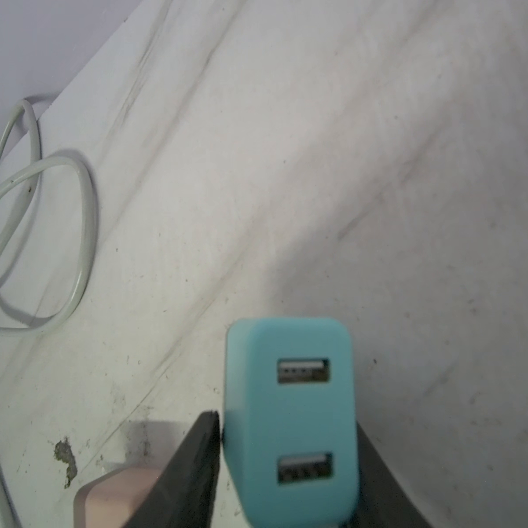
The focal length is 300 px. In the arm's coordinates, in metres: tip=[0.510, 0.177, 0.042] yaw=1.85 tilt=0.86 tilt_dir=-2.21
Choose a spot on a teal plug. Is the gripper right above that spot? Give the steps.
Teal plug: at (289, 404)
Where the gripper would land: (267, 425)
Gap right in the image ≈ 0.022 m
Gap up in the image ≈ 0.014 m
Image right, in the arm's axes = (cos(yaw), sin(yaw)) = (cos(1.85), sin(1.85)) = (-0.276, 0.961)
Image up, in the arm's axes = (-sin(yaw), cos(yaw)) = (-0.961, -0.276)
Move = gap right * image right + gap up * image up = 0.022 * (-0.276, 0.961) + 0.014 * (-0.961, -0.276) = (-0.020, 0.017) m
New position = tip + move = (0.510, 0.177) + (-0.020, 0.017) = (0.490, 0.194) m
Distance to move = sqrt((-0.020)^2 + 0.017^2) = 0.026 m
Lined up (within 0.02 m)? 0.026 >= 0.02, so no
